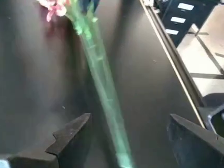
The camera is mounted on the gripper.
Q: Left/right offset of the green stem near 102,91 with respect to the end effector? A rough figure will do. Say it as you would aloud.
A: Three centimetres to the left.
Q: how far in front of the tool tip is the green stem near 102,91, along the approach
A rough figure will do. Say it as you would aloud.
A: Eight centimetres.
